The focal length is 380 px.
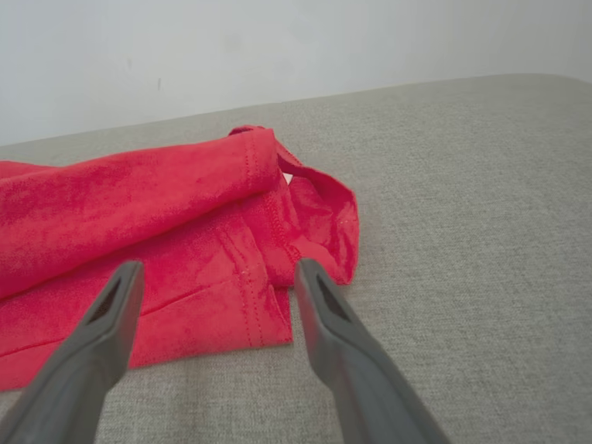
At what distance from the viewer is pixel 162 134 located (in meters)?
0.353

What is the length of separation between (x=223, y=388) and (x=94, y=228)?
96 mm

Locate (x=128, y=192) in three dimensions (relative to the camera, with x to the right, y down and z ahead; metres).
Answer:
(-0.084, -0.016, 0.183)

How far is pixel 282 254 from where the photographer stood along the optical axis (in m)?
0.190

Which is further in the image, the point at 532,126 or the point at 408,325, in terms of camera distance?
the point at 532,126

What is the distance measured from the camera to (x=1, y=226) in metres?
0.156

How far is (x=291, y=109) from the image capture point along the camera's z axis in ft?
1.248

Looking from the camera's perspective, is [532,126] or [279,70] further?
[279,70]

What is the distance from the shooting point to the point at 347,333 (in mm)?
85

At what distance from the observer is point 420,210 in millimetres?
229

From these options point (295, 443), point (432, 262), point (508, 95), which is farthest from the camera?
point (508, 95)

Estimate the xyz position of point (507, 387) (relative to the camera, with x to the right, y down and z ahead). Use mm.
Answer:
(79, 62, 148)

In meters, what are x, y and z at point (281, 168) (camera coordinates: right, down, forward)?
(-0.009, -0.031, 0.229)

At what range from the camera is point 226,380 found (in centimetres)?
14.8

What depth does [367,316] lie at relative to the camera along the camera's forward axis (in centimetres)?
17.1

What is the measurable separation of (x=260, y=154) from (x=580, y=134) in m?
0.240

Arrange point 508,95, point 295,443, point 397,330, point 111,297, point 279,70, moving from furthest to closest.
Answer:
1. point 279,70
2. point 508,95
3. point 397,330
4. point 295,443
5. point 111,297

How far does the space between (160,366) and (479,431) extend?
124mm

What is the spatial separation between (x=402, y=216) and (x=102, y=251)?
162mm

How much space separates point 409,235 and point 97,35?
1.679 feet

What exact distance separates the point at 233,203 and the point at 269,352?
3.30 inches

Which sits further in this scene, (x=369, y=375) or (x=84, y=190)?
(x=84, y=190)

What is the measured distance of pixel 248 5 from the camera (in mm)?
511
